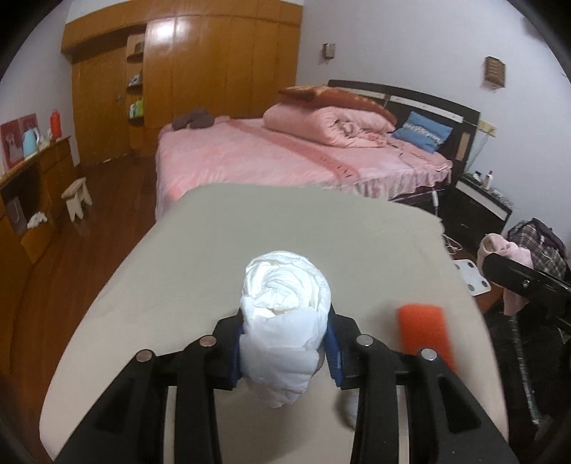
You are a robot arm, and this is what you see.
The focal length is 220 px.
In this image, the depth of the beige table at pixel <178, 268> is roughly 26.6 centimetres.
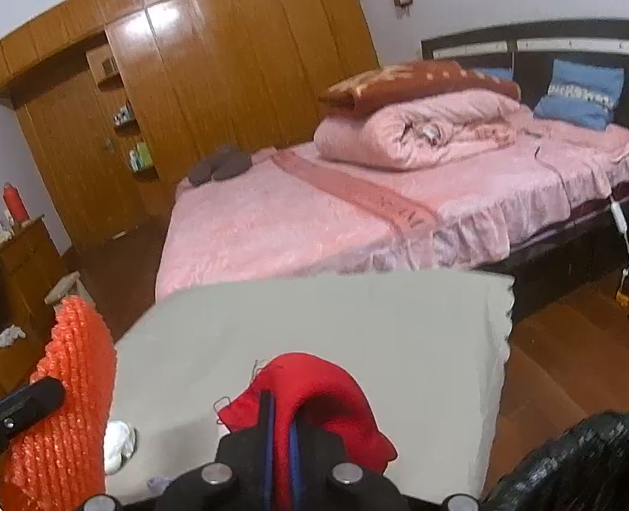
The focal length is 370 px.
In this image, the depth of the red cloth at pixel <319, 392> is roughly 11.1 centimetres.
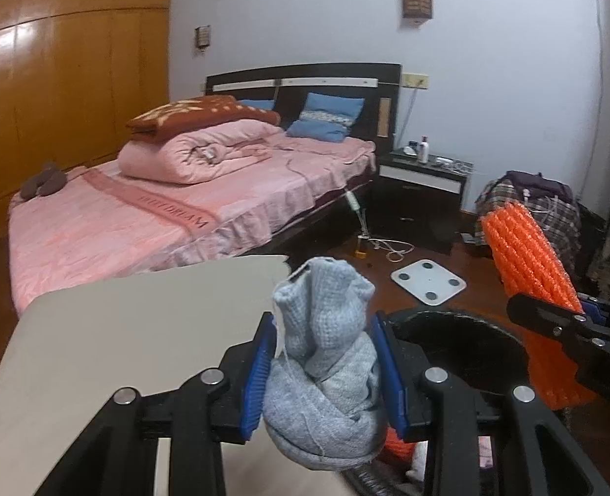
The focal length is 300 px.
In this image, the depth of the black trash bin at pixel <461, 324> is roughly 41.6 centimetres.
